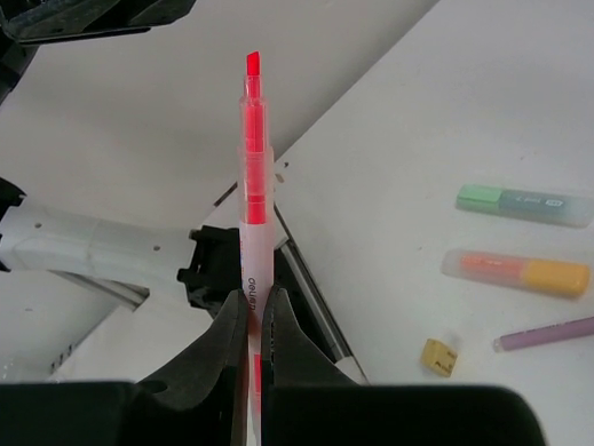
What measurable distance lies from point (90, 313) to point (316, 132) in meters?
0.522

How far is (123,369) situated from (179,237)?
1.223 ft

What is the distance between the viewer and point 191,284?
0.417m

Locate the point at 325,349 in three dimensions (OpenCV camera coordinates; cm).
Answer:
(2.9, 13.1, 46.4)

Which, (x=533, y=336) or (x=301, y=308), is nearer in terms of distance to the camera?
(x=533, y=336)

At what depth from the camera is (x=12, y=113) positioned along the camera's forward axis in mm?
590

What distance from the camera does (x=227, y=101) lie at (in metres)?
0.676

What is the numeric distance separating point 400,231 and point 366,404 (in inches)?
18.49

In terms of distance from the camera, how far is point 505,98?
1.611 feet

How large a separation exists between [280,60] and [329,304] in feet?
1.227

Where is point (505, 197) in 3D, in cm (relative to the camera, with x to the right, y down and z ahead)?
(18.6, -2.3, 41.2)

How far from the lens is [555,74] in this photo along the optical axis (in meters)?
0.465

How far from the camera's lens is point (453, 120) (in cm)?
52.4

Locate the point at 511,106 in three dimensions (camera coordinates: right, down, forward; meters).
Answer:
(0.222, -0.120, 0.481)

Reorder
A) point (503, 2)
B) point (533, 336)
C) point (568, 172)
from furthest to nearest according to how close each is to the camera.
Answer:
point (503, 2) > point (568, 172) > point (533, 336)

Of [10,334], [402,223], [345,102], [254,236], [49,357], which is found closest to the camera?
[254,236]

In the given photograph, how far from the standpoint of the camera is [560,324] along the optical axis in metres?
0.337

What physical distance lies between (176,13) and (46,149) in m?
0.590

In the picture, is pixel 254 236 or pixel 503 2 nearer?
pixel 254 236

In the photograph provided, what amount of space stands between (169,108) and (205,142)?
7.5cm

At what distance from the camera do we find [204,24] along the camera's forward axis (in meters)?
0.610

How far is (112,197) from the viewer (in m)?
0.700
